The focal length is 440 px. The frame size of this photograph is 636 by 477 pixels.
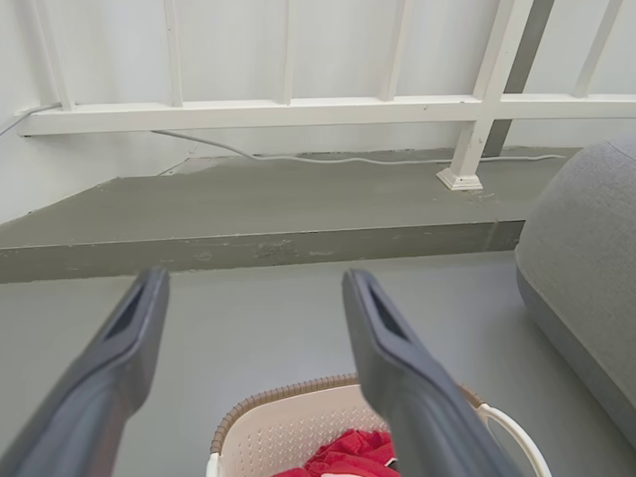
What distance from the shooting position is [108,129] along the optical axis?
73.8 cm

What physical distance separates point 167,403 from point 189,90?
0.70 metres

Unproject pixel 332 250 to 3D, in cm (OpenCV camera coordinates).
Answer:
(2.6, 2.2, 85.0)

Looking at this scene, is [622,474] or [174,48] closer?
[622,474]

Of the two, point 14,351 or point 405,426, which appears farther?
point 14,351

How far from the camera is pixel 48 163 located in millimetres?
765

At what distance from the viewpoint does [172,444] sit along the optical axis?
0.53 metres

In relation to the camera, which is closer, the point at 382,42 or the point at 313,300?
the point at 313,300

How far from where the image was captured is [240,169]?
990 mm

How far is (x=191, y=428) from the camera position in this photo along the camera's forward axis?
54.8 centimetres

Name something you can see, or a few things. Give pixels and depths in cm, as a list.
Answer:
- basket (285, 433): 48.0 cm

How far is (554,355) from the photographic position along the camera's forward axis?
73.3 cm

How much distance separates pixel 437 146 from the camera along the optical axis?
3.888 ft

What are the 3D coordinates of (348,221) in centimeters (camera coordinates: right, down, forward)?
(5.4, -3.3, 85.5)

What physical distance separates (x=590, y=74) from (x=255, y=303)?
787mm

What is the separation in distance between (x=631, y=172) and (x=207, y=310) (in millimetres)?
605

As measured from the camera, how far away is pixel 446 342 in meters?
0.73

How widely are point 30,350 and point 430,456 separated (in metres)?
0.72
